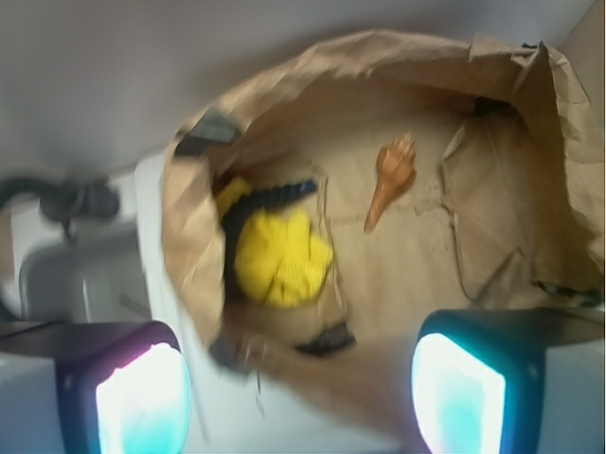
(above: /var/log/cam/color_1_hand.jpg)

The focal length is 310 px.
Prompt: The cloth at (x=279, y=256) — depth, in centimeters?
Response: 24

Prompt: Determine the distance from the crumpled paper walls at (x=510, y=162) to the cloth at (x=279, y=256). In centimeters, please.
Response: 19

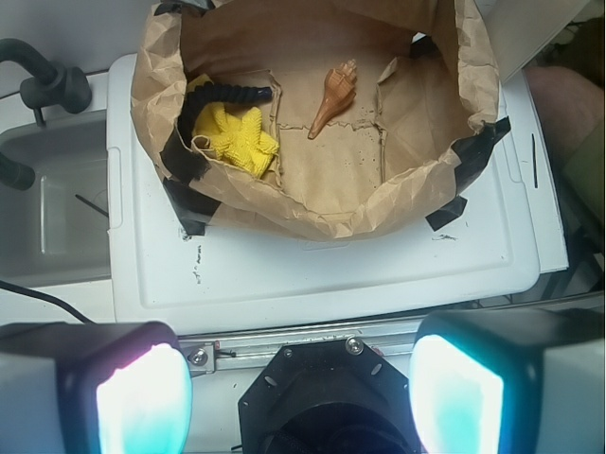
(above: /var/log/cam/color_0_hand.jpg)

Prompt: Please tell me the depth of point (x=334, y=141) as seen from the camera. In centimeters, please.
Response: 30

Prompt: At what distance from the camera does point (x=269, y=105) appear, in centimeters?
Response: 30

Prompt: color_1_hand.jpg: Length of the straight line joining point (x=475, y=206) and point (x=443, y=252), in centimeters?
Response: 4

